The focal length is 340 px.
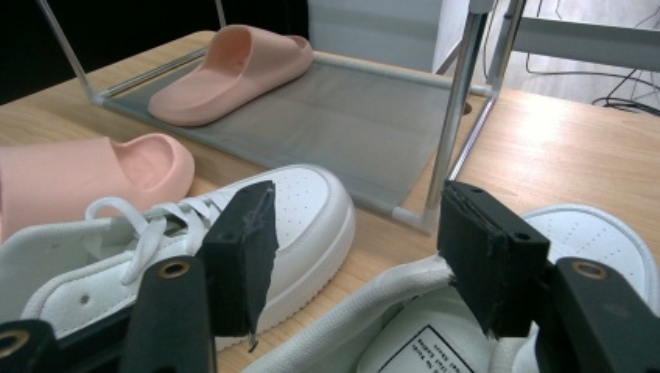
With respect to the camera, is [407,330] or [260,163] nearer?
[407,330]

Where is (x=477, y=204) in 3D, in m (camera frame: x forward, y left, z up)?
(0.085, -0.037, -0.005)

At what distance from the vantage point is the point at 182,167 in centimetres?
30.0

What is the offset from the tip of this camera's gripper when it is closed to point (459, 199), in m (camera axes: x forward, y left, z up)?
(-0.023, -0.026, 0.003)

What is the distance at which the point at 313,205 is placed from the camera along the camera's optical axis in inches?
8.86

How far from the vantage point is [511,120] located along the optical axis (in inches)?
15.53

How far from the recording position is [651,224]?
27.2cm

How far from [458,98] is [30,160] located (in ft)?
0.963

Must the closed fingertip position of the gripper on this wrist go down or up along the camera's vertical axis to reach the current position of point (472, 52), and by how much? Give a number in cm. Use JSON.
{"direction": "up", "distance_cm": 7.7}

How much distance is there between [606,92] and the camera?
1721 millimetres

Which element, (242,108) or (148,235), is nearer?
(148,235)

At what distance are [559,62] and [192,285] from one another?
2489 mm

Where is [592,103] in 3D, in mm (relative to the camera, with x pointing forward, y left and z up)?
(1644, -1289, 405)

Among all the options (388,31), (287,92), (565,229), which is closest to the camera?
(565,229)

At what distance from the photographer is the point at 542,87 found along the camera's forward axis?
1.786m

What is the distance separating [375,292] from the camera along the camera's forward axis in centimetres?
12.6

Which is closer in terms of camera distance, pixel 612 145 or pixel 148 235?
pixel 148 235

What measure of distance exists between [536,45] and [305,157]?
155.0 cm

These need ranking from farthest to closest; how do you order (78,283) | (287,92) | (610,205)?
(287,92)
(610,205)
(78,283)

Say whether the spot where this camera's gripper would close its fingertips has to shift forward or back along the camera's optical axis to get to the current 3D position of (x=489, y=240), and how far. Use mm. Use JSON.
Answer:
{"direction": "back", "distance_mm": 38}

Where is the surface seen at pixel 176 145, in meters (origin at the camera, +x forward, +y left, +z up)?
(0.311, 0.140, 0.037)

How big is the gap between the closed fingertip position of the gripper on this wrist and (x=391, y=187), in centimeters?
20.6

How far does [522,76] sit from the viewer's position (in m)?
1.882

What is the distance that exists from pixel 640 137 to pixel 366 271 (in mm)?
345

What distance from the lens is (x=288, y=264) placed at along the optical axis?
0.204m

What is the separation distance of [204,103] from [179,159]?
0.381 feet

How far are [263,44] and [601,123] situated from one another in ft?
1.345
